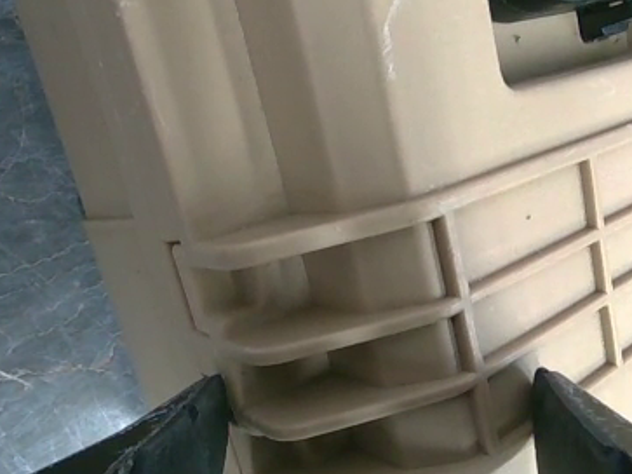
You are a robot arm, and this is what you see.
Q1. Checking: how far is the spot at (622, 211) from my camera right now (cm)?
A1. That's 16 cm.

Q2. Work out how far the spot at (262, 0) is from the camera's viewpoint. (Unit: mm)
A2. Looks like 132 mm.

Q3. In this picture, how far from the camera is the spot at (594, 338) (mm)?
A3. 158 mm from the camera.

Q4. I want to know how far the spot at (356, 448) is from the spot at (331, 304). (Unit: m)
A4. Roughly 0.03 m in a straight line.

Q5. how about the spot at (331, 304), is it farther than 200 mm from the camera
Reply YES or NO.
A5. NO

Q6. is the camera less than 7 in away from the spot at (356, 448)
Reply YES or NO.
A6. YES

